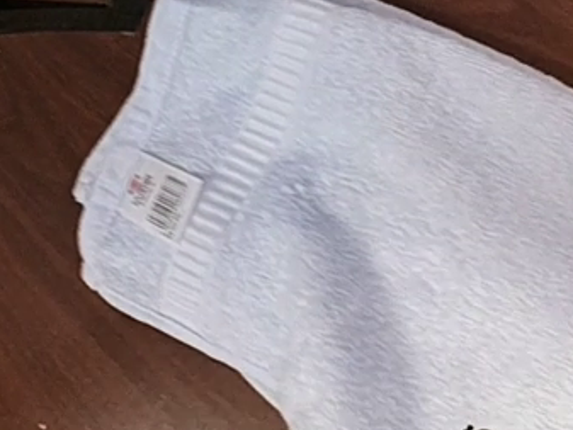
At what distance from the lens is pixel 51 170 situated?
310 millimetres

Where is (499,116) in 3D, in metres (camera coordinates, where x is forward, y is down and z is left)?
(0.206, -0.037, -0.080)

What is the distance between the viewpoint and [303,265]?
22.5cm

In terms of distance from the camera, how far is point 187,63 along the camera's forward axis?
0.887 ft

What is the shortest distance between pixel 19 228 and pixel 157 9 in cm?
14.7

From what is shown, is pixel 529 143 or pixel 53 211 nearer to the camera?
pixel 529 143

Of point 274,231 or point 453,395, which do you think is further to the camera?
point 274,231

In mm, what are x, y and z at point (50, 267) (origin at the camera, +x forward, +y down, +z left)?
(293, 30, 127)

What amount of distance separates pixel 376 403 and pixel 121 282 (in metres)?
0.131

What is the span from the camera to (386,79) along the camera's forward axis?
0.229 metres

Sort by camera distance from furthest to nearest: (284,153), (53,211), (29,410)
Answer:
(53,211) → (29,410) → (284,153)

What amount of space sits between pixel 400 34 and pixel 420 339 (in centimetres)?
12.4

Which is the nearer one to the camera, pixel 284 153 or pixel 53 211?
pixel 284 153

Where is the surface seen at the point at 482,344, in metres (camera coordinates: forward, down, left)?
(0.191, 0.046, -0.067)

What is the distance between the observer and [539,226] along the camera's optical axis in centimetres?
19.0

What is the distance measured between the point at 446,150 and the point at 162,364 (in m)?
0.155

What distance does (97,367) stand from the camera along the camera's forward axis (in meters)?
0.266

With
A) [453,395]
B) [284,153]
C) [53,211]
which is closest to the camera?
[453,395]

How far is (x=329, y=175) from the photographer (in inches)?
9.06

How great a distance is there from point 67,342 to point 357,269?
15.9cm

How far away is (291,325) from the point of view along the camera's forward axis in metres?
0.222

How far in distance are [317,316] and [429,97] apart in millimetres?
96

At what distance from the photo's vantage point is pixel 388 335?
20.4 cm
